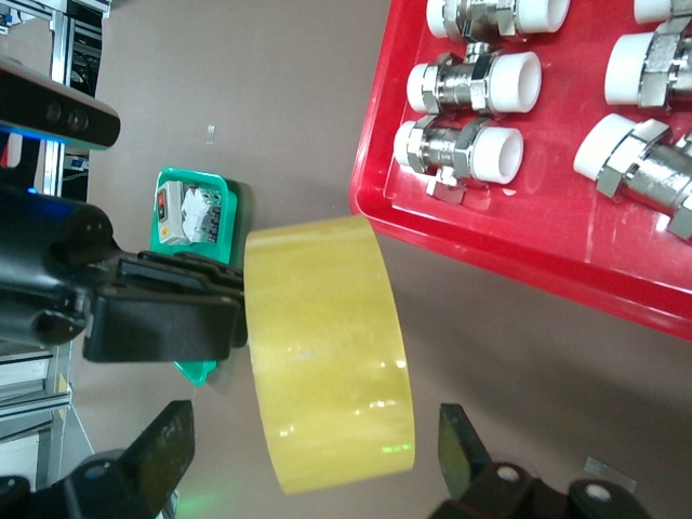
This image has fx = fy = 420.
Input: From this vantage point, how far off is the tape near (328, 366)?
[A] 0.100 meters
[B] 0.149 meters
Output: B
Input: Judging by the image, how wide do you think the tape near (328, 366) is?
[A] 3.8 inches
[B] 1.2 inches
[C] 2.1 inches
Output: C
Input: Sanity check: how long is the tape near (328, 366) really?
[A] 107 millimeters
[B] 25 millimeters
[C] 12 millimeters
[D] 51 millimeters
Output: A
